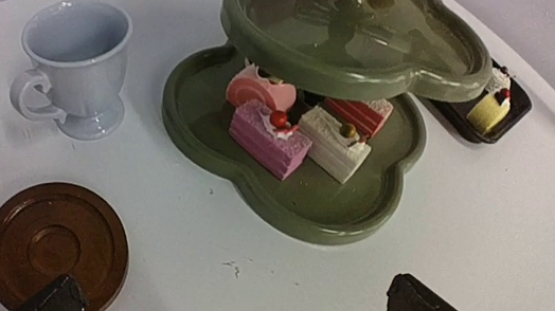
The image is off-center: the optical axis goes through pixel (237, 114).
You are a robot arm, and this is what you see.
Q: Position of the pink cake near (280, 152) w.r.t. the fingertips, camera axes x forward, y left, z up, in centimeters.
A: 19.5, -3.4, 2.2
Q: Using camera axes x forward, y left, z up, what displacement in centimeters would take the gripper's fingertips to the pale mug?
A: 18.7, 13.9, 11.5
